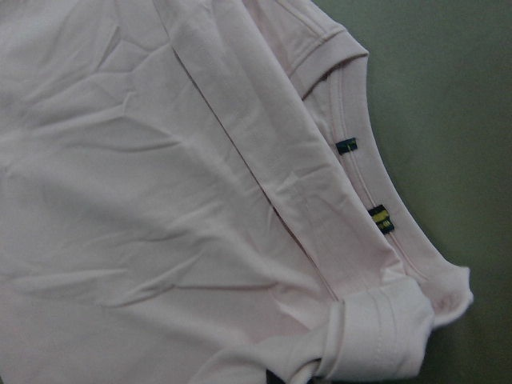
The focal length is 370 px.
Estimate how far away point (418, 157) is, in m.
0.223
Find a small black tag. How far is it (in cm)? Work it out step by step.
Position in the image: (346, 146)
Opposite edges: (338, 149), (355, 142)
Apparent span = √((355 - 338)² + (149 - 142)²) = 18 px
Real span ≈ 1.2 cm
Depth = focal length · real span / apparent span = 370 · 1.2 / 18 = 24.7 cm
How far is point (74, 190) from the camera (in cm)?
27.1
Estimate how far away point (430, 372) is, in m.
0.218
